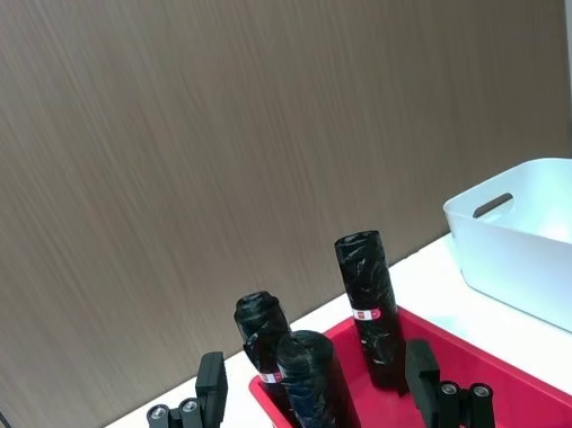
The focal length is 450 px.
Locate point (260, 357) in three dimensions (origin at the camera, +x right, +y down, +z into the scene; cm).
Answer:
(-2.2, 12.0, 37.1)

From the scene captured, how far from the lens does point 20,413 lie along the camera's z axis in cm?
50.5

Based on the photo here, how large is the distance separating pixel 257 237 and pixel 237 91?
188 mm

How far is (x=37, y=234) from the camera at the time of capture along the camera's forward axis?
481mm

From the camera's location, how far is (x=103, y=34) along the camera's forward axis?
473 millimetres

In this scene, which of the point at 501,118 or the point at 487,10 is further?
the point at 501,118

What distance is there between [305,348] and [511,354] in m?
0.282

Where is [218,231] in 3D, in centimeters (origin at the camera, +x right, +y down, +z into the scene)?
(-8.6, 2.2, 56.8)

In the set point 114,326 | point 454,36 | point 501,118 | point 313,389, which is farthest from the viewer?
point 501,118

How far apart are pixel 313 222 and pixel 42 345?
1.187 feet

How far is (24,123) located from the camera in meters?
0.458

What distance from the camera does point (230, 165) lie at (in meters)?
0.559

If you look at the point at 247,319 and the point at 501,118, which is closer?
the point at 247,319

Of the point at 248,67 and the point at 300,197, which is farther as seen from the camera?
the point at 300,197

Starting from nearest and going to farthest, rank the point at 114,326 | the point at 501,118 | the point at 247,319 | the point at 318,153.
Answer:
the point at 247,319, the point at 114,326, the point at 318,153, the point at 501,118

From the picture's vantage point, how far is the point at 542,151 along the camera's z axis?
815 mm

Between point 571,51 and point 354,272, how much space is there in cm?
68.6

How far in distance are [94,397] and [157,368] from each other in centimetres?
7.8

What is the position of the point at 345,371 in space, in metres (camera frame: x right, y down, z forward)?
(0.065, 0.170, 0.476)

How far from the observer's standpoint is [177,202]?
1.770 feet

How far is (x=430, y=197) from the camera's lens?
713 mm

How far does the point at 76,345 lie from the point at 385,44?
0.559 metres

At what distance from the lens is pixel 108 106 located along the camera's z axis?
48.8 centimetres
